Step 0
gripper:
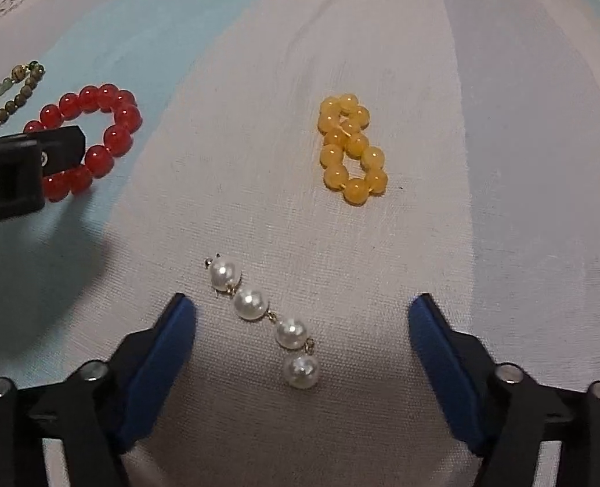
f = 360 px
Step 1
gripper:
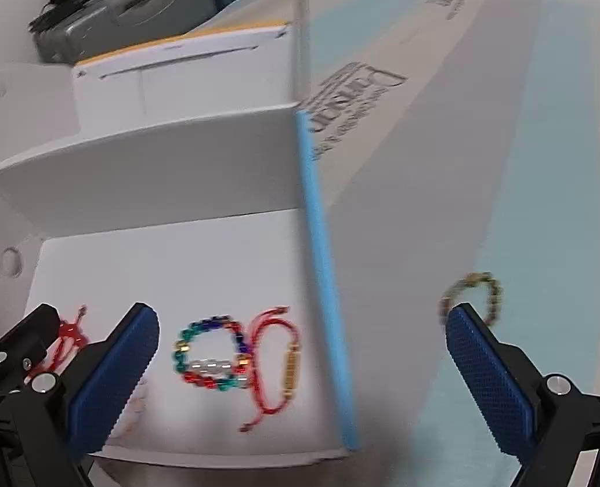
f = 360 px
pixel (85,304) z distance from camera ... 30.6 cm
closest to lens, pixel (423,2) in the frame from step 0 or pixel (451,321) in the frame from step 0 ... pixel (451,321) in the frame from step 0
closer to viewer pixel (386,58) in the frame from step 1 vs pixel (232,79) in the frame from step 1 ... pixel (232,79) in the frame from step 1
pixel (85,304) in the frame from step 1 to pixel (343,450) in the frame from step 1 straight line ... 28.9 cm
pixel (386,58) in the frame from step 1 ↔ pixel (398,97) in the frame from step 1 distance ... 12.8 cm
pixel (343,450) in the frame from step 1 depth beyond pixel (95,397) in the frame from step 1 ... 6.4 cm
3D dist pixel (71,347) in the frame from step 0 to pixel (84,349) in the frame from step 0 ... 0.6 cm
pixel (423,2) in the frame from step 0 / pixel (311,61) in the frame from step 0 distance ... 14.4 cm
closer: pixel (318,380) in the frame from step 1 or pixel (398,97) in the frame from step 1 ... pixel (318,380) in the frame from step 1
